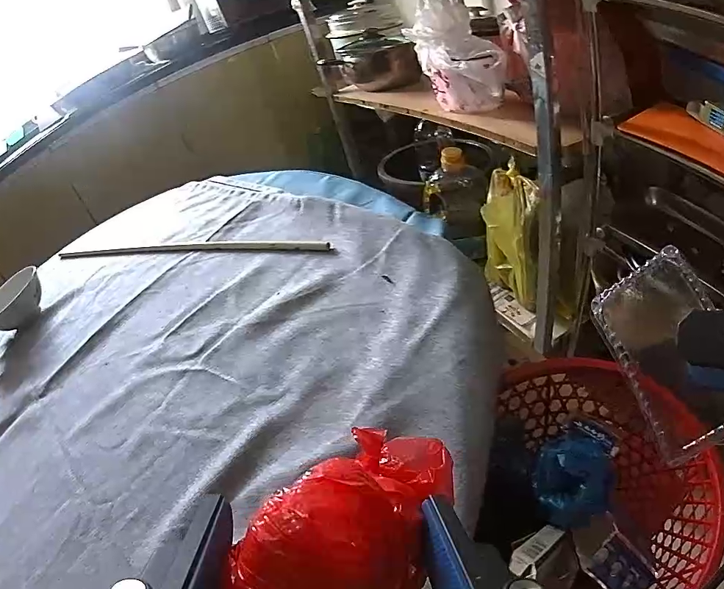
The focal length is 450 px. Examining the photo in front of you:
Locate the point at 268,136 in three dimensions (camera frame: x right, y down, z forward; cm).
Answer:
(-32.8, -59.9, 159.0)

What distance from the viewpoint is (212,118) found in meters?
1.473

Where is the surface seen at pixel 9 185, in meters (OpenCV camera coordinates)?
(-1.198, -0.462, 1.208)

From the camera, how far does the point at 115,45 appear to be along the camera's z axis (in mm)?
1650

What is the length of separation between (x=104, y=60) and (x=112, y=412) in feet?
6.620

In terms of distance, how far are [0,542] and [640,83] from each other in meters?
1.040

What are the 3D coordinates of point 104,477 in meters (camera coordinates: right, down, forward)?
(-0.209, 0.140, 0.300)

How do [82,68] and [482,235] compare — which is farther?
[82,68]

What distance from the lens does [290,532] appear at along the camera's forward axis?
82 mm

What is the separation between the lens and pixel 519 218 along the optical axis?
0.768m

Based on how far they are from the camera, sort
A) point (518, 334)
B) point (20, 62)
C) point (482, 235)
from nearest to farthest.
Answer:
point (518, 334)
point (482, 235)
point (20, 62)

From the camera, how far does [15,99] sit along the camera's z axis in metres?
1.507

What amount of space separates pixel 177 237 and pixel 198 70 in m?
1.121

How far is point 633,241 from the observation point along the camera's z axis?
1.805ft

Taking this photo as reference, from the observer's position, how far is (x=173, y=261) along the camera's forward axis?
0.532m

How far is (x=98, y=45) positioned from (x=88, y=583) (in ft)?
7.213

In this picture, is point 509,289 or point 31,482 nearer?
point 31,482

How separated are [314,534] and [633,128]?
23.21 inches

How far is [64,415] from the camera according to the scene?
0.371 m

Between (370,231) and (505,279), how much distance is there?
1.802 ft

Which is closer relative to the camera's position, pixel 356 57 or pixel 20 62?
pixel 356 57

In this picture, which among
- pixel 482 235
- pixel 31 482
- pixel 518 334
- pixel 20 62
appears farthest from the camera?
pixel 20 62

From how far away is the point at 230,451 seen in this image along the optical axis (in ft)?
0.965
